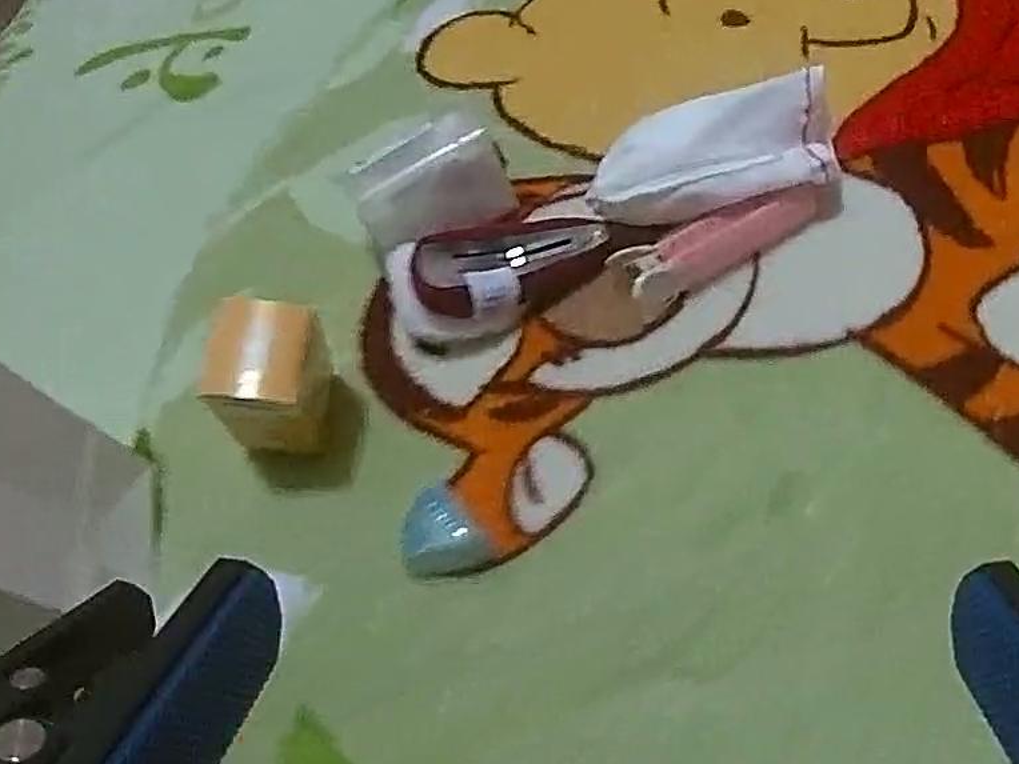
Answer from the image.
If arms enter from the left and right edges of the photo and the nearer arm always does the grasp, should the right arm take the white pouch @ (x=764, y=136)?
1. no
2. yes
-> 2. yes
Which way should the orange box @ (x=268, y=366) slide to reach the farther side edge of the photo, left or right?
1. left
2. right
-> 2. right
